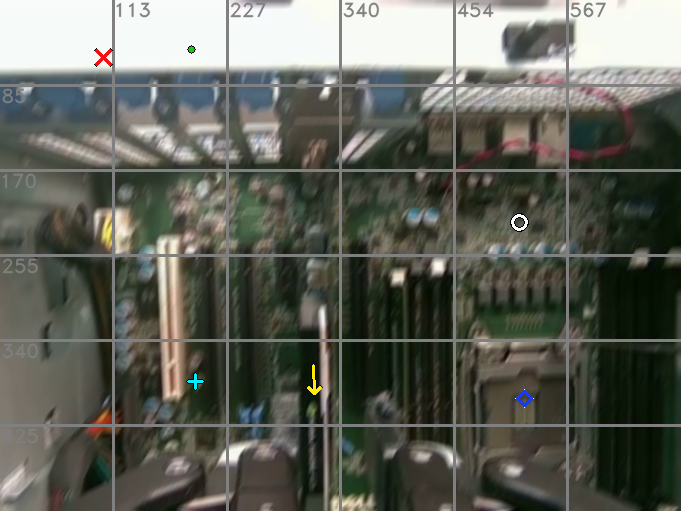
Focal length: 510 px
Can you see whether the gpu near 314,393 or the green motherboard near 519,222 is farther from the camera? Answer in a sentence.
It's the green motherboard.

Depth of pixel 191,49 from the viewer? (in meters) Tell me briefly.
Estimated at 0.127 m.

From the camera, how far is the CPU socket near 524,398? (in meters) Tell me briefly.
Depth: 0.298 m.

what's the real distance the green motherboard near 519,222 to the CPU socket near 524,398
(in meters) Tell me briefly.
Roughly 0.101 m in a straight line.

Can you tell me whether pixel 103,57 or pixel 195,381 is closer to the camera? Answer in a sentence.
Pretty sure it's pixel 103,57.

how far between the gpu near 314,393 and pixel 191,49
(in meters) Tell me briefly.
Estimated: 0.139 m.

